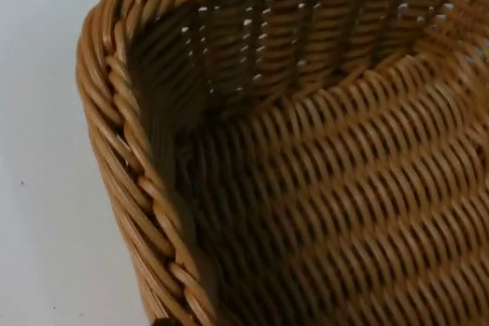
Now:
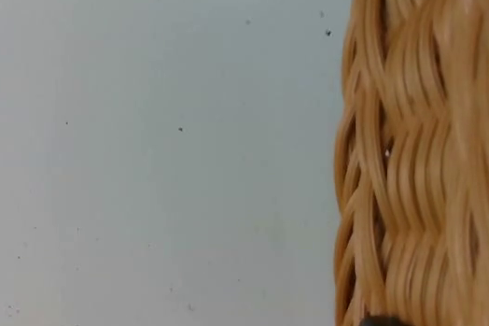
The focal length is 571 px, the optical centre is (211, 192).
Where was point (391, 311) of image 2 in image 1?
moved
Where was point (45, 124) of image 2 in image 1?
out of view
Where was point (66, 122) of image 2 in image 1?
[24, 184]
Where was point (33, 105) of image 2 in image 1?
out of view
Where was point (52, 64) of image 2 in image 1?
out of view
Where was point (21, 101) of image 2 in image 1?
out of view
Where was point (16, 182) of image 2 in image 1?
out of view
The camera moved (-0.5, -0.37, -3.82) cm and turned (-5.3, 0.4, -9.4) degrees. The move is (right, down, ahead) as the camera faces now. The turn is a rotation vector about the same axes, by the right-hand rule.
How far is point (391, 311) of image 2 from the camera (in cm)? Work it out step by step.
In image 1: it moved, so can't triangulate
Depth ≈ 11.0 cm
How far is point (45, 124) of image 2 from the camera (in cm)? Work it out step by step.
In image 1: out of view, so can't triangulate
Depth ≈ 24.7 cm
